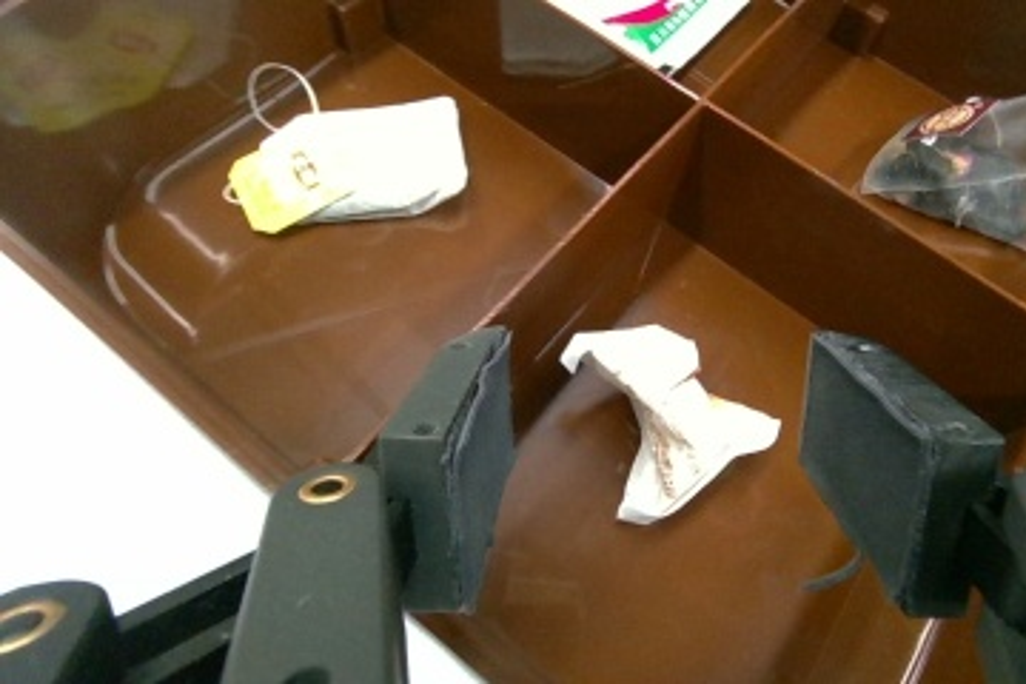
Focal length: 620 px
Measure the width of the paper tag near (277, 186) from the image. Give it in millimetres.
22
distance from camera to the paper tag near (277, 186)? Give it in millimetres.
175
